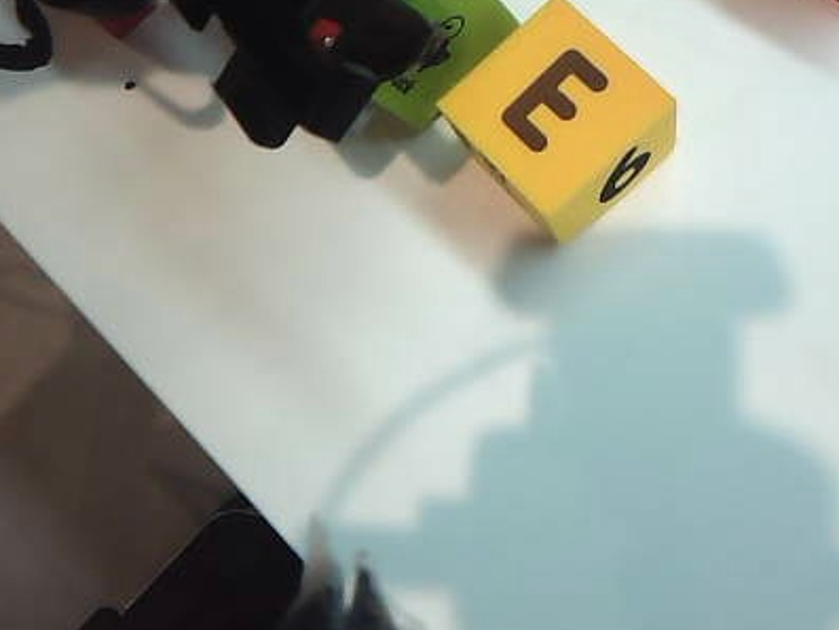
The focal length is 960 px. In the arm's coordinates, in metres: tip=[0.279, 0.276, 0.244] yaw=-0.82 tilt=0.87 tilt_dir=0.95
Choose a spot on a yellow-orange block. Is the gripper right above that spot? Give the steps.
Yellow-orange block: at (565, 117)
Where the gripper would land: (567, 539)
Gap right in the image ≈ 0.008 m
Gap up in the image ≈ 0.117 m
Image right, in the arm's axes = (cos(yaw), sin(yaw)) = (cos(-0.82), sin(-0.82)) = (0.682, -0.731)
Image up, in the arm's axes = (-sin(yaw), cos(yaw)) = (0.731, 0.682)
Move = gap right · image right + gap up · image up = 0.008 · (0.682, -0.731) + 0.117 · (0.731, 0.682) = (0.091, 0.074) m
Goal = tip + move = (0.279, 0.276) + (0.091, 0.074) = (0.370, 0.350) m
Length of the move = √(0.091² + 0.074²) = 0.117 m
Lined up (within 0.02 m)? 0.117 ≥ 0.02, so no
